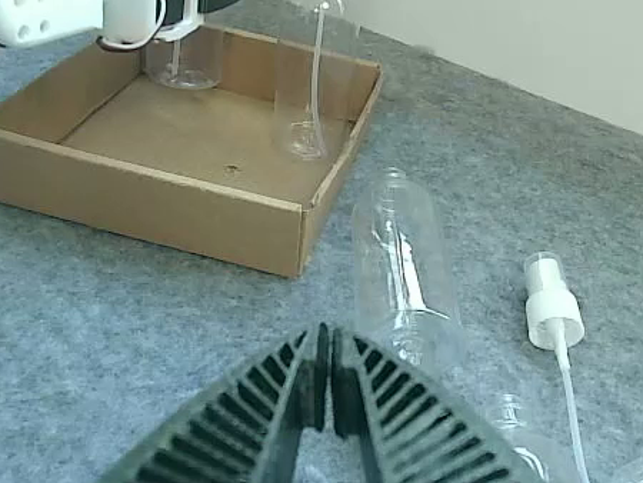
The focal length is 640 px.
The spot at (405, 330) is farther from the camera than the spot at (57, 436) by 0.045 m.
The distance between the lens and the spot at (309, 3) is 0.308 m.
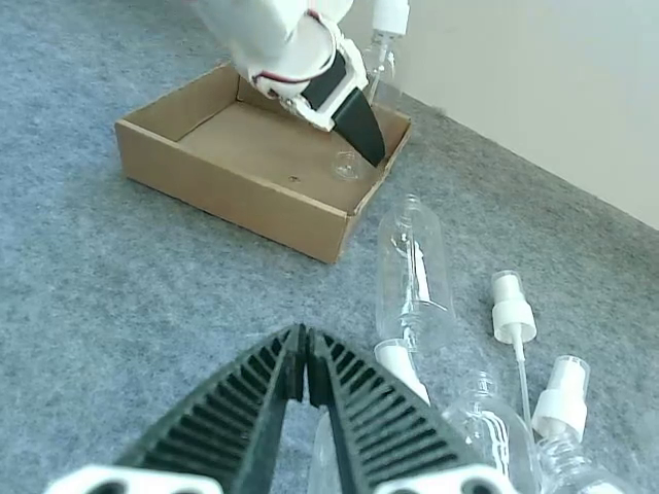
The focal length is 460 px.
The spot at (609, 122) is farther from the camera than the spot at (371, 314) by 0.128 m.
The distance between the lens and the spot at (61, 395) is 0.196 m.
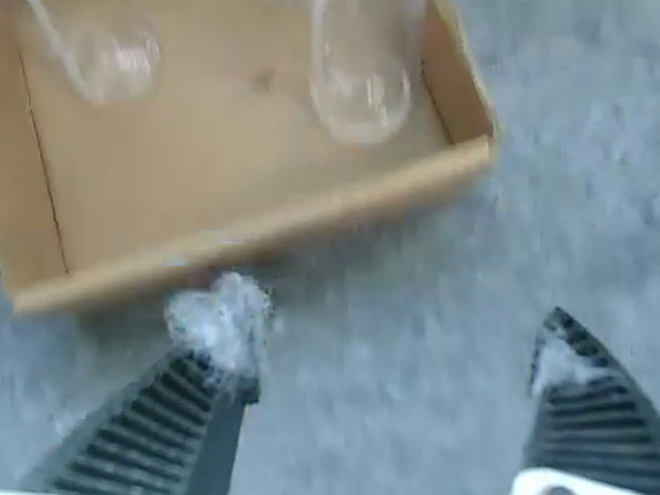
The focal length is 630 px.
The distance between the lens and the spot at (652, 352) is 0.206 m.
